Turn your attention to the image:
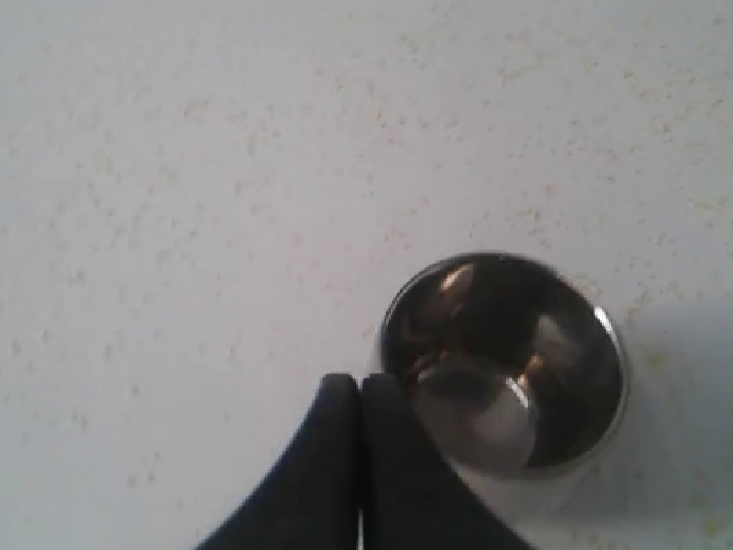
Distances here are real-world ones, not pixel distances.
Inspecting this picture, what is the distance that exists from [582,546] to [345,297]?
125 millimetres

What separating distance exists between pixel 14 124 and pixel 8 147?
0.049 ft

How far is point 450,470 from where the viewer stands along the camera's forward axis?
0.09 metres

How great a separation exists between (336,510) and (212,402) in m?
0.20

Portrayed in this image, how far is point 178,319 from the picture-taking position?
280 millimetres

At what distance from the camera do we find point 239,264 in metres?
0.29

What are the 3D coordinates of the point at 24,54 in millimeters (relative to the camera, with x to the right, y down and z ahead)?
(-183, -118, 356)

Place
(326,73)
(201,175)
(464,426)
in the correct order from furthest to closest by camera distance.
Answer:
(326,73)
(201,175)
(464,426)

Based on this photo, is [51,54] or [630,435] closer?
[630,435]

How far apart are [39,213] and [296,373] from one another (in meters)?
0.14

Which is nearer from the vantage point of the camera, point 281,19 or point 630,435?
point 630,435

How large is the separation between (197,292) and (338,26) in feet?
0.57

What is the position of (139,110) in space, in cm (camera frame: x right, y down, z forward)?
(-11.4, -8.3, 33.5)

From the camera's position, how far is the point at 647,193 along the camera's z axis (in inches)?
12.11

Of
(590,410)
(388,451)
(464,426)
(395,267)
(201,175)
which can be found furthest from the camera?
(201,175)

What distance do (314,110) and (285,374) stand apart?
0.14 metres

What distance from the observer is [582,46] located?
35.6cm

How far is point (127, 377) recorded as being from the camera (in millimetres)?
268

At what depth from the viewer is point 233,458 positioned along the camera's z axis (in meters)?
0.25

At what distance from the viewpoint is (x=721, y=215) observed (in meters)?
0.30

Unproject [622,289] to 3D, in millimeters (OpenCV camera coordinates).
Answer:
(106, 6, 284)

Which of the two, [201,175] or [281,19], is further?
[281,19]

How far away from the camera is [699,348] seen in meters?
0.27
